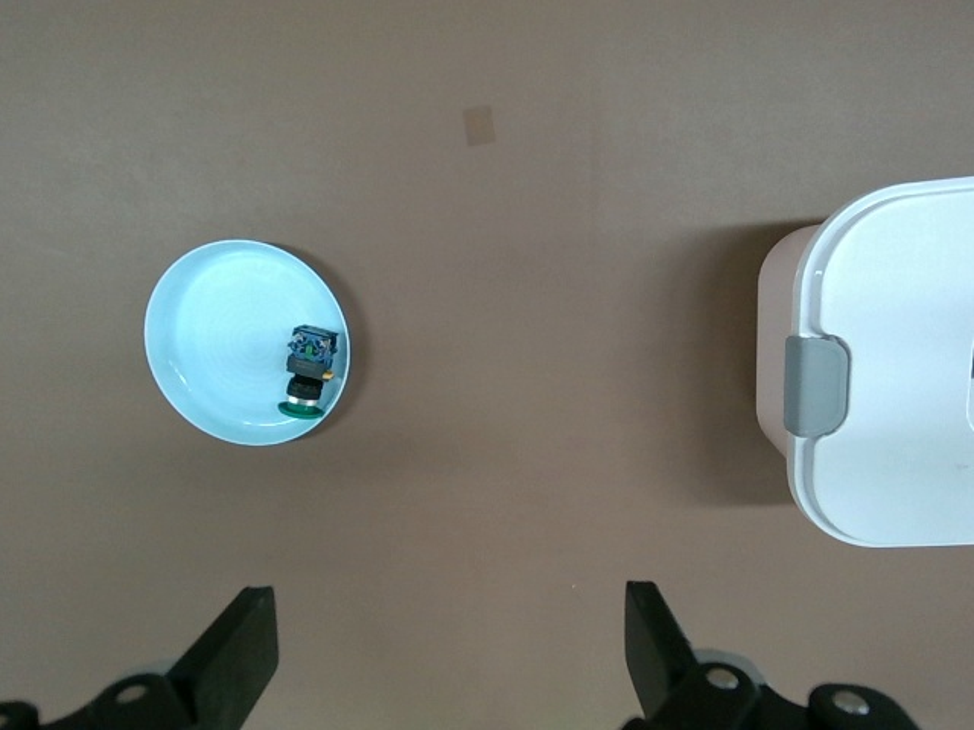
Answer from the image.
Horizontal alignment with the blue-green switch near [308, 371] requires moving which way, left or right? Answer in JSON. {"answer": "left"}
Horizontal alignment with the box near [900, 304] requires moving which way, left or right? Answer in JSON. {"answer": "right"}
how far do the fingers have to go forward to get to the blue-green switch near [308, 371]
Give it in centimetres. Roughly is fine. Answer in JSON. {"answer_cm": 35}
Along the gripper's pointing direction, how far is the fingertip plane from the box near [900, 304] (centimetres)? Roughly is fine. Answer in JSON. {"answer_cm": 20}
